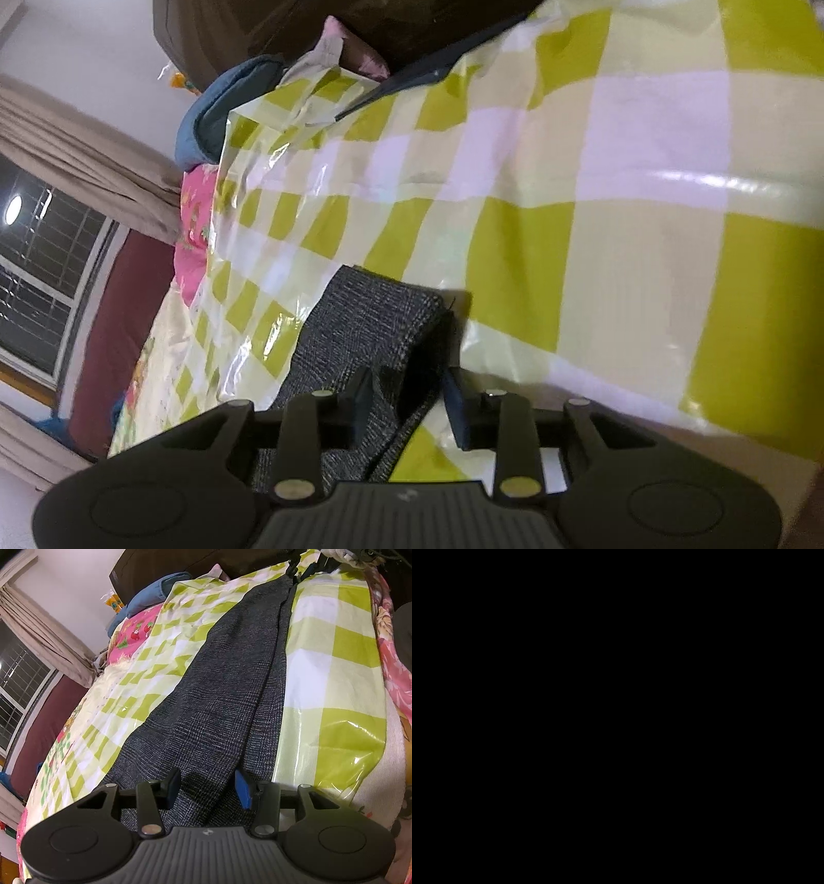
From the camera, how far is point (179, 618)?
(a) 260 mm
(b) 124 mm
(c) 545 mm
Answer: c
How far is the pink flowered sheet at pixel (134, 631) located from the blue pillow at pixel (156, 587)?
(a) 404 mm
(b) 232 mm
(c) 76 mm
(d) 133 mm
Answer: b
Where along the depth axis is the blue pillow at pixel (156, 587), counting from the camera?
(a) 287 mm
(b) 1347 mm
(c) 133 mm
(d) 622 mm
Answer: d
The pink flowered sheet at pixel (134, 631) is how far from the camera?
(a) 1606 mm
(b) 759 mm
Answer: b
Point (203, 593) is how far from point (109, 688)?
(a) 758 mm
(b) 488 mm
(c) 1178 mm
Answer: b
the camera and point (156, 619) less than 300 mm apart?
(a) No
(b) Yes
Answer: a
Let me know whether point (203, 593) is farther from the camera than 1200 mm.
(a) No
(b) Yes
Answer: a
